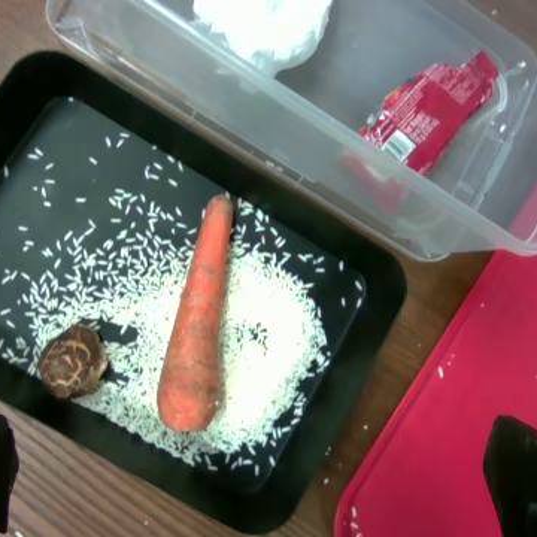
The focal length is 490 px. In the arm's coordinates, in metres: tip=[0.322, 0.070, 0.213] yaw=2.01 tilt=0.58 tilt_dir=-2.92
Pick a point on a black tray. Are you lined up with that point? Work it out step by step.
Black tray: pixel (36, 114)
Spot straight below the gripper: (205, 363)
Error right in the picture ≈ -0.110 m
Error up in the picture ≈ 0.156 m
Picture right, in the arm's axes = (cos(yaw), sin(yaw)) = (cos(2.01), sin(2.01)) = (-0.425, 0.905)
Picture up, in the arm's axes = (-sin(yaw), cos(yaw)) = (-0.905, -0.425)
Move = error right × picture right + error up × picture up = -0.110 × (-0.425, 0.905) + 0.156 × (-0.905, -0.425) = (-0.094, -0.166) m
New position = tip + move = (0.322, 0.070) + (-0.094, -0.166) = (0.228, -0.096) m
Length of the move = √((-0.094)² + (-0.166)²) = 0.191 m
Lined up (within 0.02 m)? 0.191 ≥ 0.02, so no
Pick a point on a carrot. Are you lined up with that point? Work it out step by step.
Carrot: pixel (188, 388)
Spot straight below the gripper: (205, 363)
Error right in the picture ≈ -0.009 m
Error up in the picture ≈ -0.014 m
Picture right, in the arm's axes = (cos(yaw), sin(yaw)) = (cos(2.01), sin(2.01)) = (-0.425, 0.905)
Picture up, in the arm's axes = (-sin(yaw), cos(yaw)) = (-0.905, -0.425)
Move = error right × picture right + error up × picture up = -0.009 × (-0.425, 0.905) + (-0.014) × (-0.905, -0.425) = (0.016, -0.002) m
New position = tip + move = (0.322, 0.070) + (0.016, -0.002) = (0.338, 0.068) m
Length of the move = √(0.016² + (-0.002)²) = 0.016 m
Lined up (within 0.02 m)? 0.016 < 0.02, so yes
